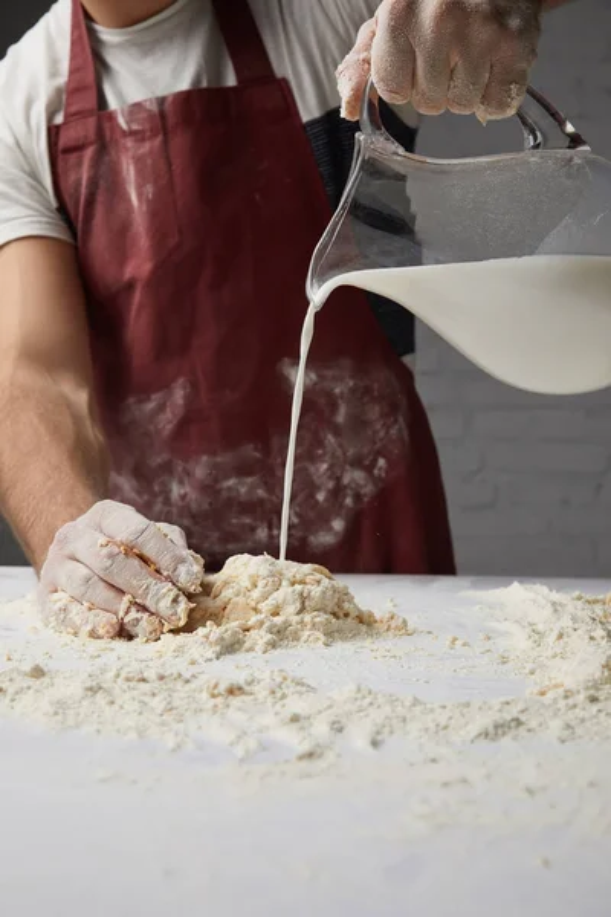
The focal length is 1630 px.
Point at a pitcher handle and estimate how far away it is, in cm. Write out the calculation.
Location: (529, 116)
Endpoints: (361, 113), (581, 135)
Span in pixels = √((581 - 361)² + (135 - 113)²) = 221 px
Real span ≈ 14.0 cm
Distance = focal length × real span / span in pixels = 1630 × 14.0 / 221 = 103.3 cm
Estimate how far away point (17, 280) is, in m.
1.385
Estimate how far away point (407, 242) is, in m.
1.030
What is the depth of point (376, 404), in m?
1.398
